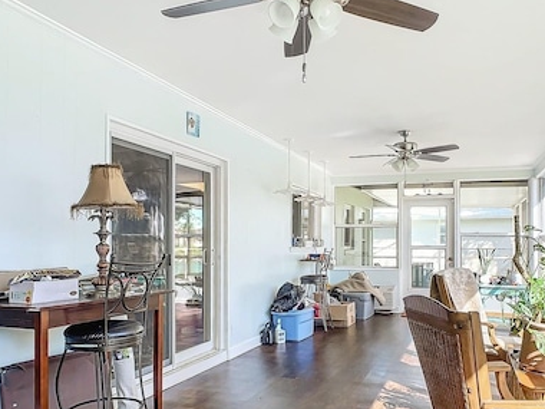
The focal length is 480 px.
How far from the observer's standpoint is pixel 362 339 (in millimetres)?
5808

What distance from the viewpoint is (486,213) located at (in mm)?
8194

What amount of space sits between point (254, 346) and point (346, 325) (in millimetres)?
1854

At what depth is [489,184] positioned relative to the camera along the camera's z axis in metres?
8.14

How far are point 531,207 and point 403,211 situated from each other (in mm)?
2099

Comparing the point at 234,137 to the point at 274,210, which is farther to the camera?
the point at 274,210

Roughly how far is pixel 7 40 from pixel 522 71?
135 inches

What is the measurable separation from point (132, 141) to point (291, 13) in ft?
6.79

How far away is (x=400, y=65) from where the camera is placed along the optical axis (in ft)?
11.6

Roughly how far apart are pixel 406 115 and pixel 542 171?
3353 millimetres

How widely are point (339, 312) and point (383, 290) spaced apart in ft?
5.56

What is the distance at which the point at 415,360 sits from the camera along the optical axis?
181 inches

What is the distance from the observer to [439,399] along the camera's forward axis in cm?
182

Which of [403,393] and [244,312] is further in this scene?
[244,312]

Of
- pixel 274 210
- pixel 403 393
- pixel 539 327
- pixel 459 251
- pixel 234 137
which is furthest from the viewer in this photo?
pixel 459 251

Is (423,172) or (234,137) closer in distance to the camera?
(234,137)

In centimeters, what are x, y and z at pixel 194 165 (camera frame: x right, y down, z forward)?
(-73, -35, 466)

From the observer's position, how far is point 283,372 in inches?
169

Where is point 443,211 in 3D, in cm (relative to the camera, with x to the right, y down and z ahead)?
(306, 14, 828)

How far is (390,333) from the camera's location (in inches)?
242

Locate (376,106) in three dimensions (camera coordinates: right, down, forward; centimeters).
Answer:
(101, -92, 461)

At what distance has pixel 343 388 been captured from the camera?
12.3 ft

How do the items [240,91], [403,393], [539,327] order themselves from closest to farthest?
[539,327] < [403,393] < [240,91]
